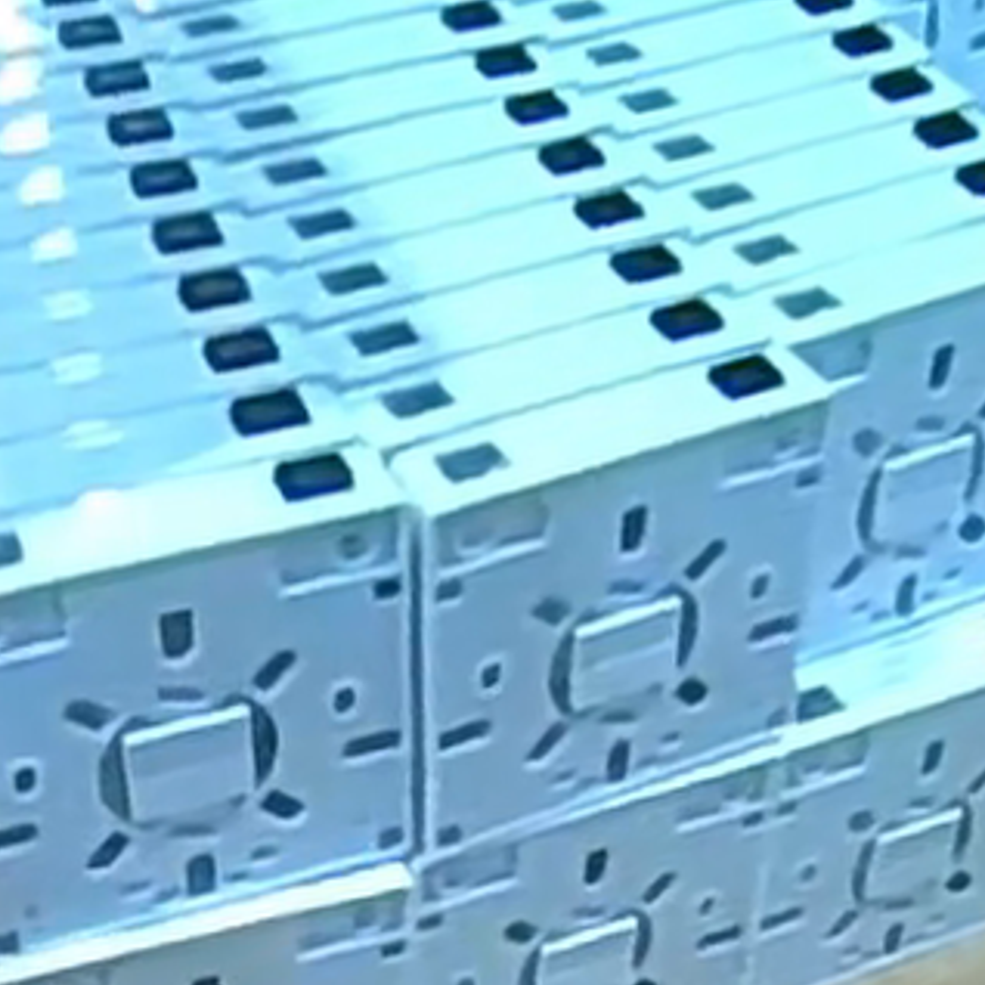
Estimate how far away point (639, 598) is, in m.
0.441
